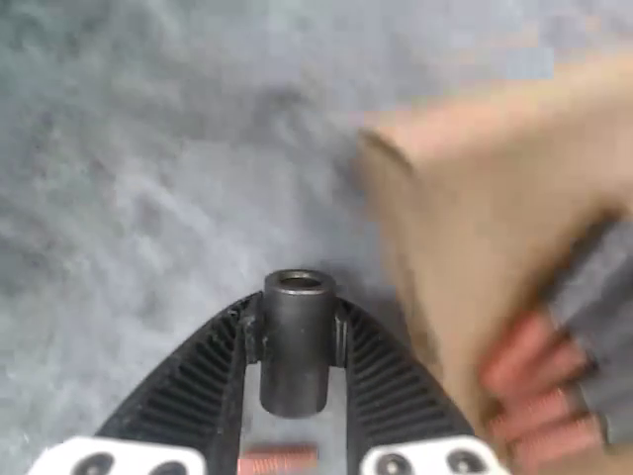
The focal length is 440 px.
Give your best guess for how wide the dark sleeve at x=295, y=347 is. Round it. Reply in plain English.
The estimated width of the dark sleeve at x=295, y=347 is 2 cm.
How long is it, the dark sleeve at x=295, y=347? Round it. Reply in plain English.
In real life, the dark sleeve at x=295, y=347 is about 4 cm long.
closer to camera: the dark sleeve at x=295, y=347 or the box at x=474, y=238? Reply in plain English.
For the dark sleeve at x=295, y=347 versus the box at x=474, y=238, closer to the camera is the dark sleeve.
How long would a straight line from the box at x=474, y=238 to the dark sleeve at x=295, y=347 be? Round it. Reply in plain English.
The Euclidean distance from the box at x=474, y=238 to the dark sleeve at x=295, y=347 measures 7 cm.
